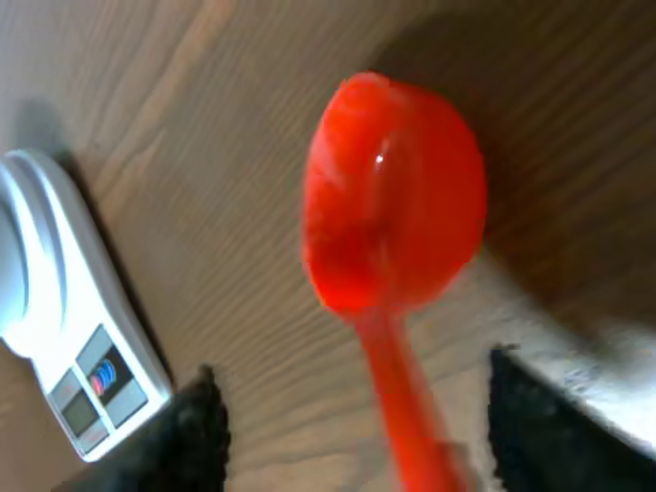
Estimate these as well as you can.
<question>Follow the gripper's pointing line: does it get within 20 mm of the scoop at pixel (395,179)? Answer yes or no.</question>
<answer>no</answer>
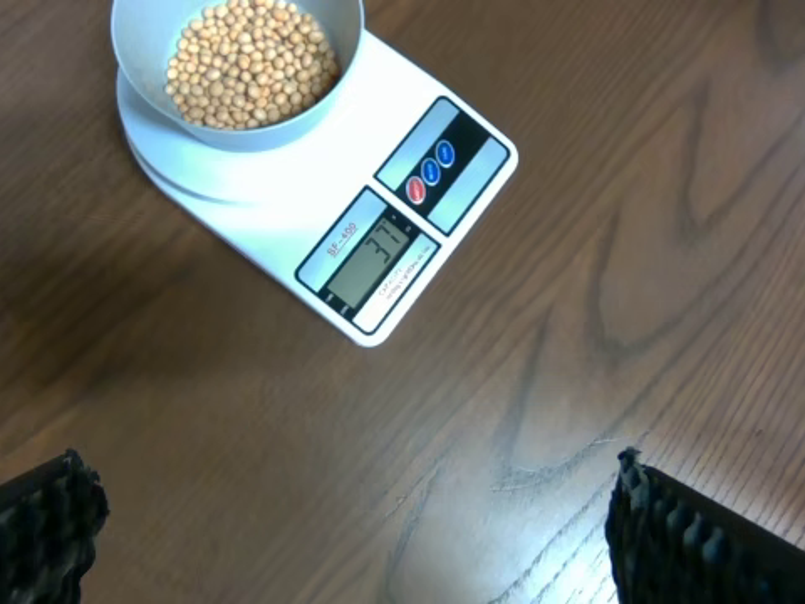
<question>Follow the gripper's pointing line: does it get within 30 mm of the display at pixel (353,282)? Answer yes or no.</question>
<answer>no</answer>
